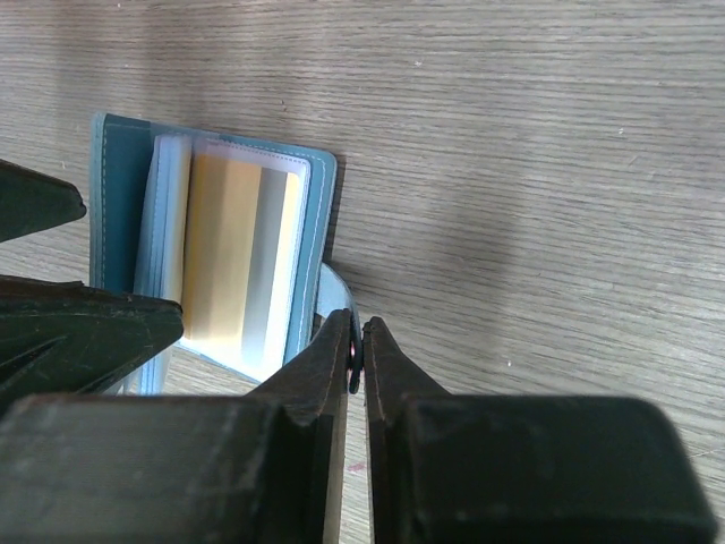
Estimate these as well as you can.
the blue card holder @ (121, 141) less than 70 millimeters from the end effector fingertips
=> No.
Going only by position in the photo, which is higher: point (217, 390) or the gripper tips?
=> The gripper tips.
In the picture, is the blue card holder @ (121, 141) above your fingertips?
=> Yes.
